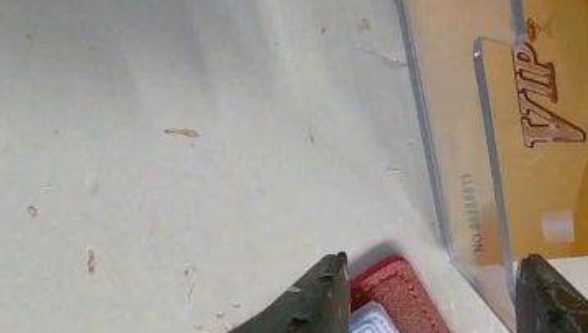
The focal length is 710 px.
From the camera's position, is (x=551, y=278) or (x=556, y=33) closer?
(x=551, y=278)

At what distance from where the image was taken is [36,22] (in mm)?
158

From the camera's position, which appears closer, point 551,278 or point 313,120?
point 551,278

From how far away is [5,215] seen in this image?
170mm

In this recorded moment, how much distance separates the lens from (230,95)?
0.561 ft

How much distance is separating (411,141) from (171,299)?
0.073 metres

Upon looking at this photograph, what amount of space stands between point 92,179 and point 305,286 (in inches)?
2.70

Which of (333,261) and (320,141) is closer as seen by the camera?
(333,261)

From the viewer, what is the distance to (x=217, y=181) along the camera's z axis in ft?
0.581

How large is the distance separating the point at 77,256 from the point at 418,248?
0.086 metres

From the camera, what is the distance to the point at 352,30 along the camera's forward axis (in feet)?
0.563

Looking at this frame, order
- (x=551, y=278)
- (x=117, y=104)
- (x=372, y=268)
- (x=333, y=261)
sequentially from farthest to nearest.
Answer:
1. (x=372, y=268)
2. (x=117, y=104)
3. (x=333, y=261)
4. (x=551, y=278)

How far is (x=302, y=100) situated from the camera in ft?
0.574

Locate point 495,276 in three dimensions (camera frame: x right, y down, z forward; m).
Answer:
(0.060, 0.033, 0.201)

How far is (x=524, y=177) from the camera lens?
0.170m

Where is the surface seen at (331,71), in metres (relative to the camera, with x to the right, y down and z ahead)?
(0.010, -0.023, 0.174)

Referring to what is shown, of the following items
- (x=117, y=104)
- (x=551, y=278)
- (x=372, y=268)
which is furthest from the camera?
(x=372, y=268)

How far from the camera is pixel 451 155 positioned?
0.187 m

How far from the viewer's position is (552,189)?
171 millimetres

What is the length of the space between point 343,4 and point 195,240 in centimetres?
6.8

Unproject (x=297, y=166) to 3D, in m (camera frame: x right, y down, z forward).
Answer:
(0.002, 0.000, 0.180)

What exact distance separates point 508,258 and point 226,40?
0.298 feet

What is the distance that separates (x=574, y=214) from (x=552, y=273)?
0.187 feet
